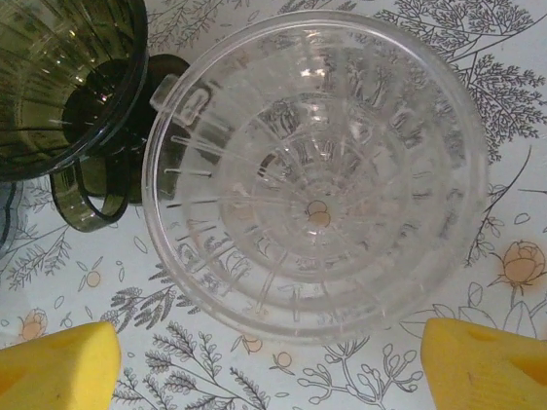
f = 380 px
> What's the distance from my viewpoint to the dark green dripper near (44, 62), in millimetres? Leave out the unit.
184
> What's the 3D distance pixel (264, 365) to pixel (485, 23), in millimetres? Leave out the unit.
207
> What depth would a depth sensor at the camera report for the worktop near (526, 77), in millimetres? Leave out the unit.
185
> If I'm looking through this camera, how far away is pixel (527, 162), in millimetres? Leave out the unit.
178
